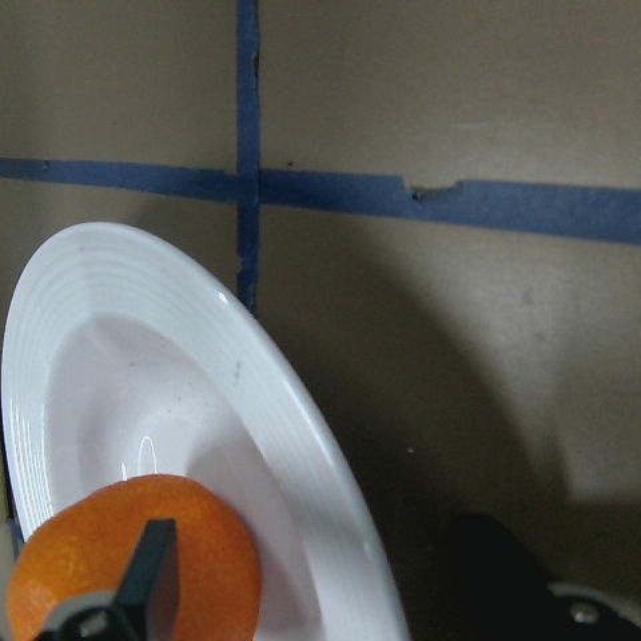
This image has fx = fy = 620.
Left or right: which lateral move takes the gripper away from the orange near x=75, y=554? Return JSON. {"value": "right"}
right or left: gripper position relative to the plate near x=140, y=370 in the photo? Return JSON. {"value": "right"}
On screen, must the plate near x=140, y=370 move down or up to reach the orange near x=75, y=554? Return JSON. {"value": "down"}
